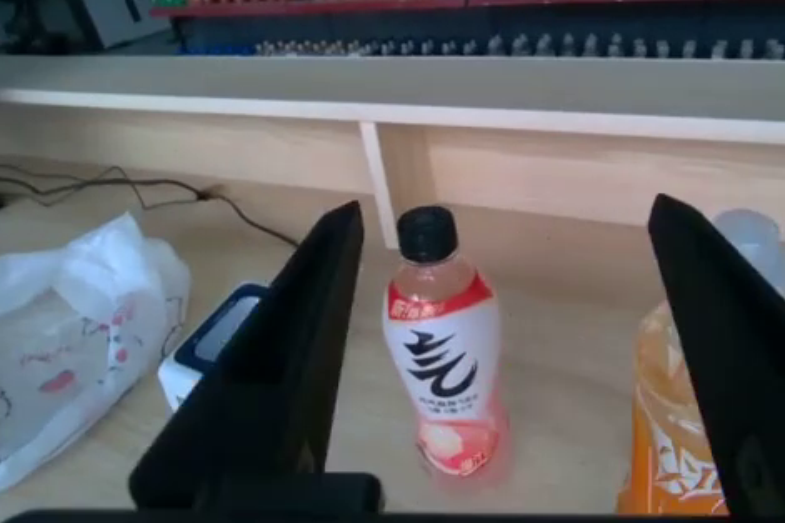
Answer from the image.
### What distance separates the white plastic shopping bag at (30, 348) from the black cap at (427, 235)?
Looks like 49.2 centimetres.

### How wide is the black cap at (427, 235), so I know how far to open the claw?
I'd say 2.8 centimetres.

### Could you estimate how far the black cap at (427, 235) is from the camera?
Its depth is about 26.0 centimetres.

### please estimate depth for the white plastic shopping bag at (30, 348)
The depth is 52.4 centimetres.

